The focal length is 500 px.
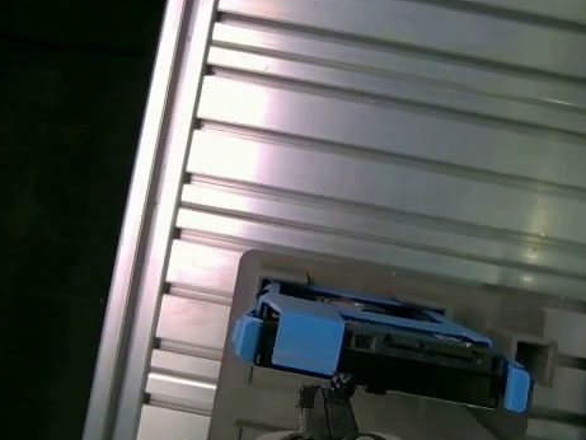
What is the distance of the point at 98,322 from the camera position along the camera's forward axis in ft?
3.780

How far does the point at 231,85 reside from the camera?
35.9 cm

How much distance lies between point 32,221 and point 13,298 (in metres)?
0.182

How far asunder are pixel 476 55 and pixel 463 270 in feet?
0.506

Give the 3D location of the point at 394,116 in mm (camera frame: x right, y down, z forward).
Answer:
(73, -74, 358)

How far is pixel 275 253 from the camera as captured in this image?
0.353 metres

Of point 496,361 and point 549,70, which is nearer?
point 496,361

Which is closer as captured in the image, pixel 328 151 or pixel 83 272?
pixel 328 151

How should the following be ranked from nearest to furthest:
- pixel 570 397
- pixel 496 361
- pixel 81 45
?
pixel 496 361, pixel 570 397, pixel 81 45

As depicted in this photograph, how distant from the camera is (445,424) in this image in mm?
350

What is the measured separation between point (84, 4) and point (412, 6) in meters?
1.046

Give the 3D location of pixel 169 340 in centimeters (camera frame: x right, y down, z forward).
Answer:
(-8.7, 8.5, 35.8)

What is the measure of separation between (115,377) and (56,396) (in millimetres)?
946

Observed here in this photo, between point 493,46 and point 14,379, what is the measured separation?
1224mm

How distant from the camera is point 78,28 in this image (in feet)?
3.801

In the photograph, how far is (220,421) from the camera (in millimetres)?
347

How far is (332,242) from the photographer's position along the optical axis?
1.173 ft

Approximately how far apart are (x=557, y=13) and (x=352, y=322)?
0.293 metres

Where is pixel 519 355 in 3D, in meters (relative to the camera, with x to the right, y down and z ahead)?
(0.151, 0.090, 0.335)

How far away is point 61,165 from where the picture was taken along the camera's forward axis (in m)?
1.160

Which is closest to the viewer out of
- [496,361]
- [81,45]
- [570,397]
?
[496,361]

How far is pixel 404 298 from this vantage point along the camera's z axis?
348 millimetres

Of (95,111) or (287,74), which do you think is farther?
(95,111)
